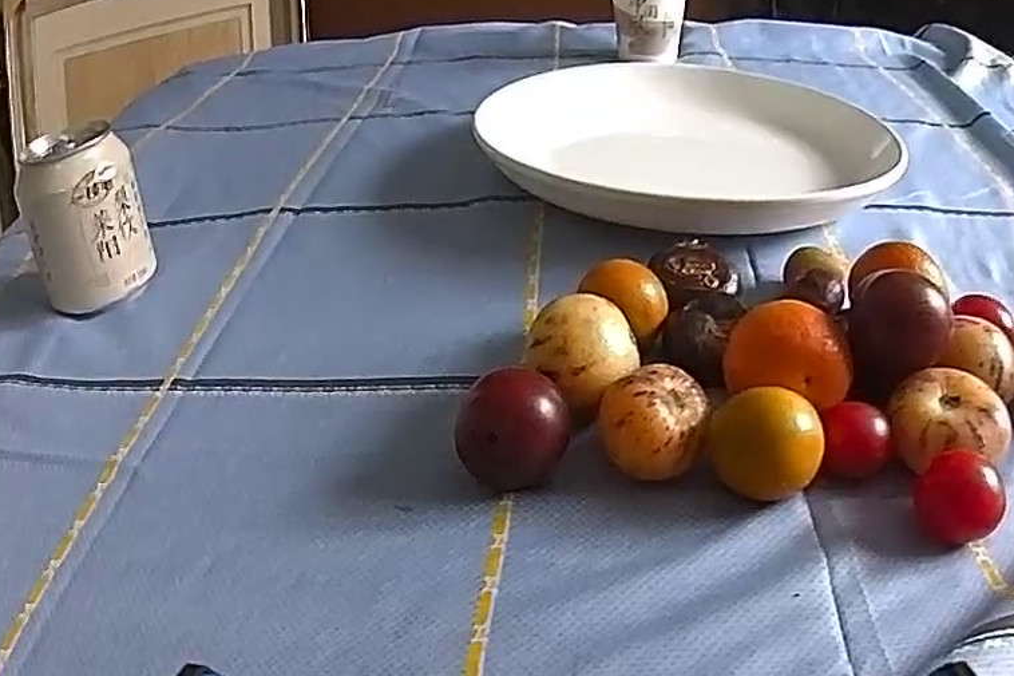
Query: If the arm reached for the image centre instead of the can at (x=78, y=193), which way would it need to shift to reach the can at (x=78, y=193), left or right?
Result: left
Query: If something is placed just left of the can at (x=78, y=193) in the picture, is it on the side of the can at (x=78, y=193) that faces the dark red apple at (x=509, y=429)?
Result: no
